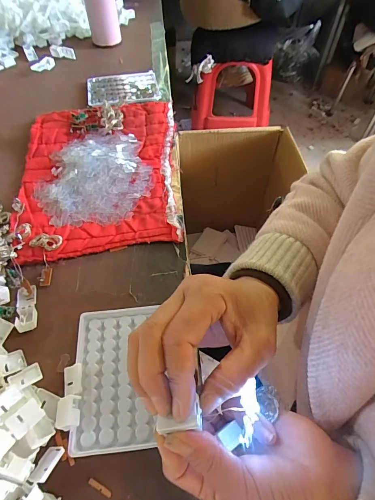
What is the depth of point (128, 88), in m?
0.581
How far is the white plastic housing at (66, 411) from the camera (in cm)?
27.9
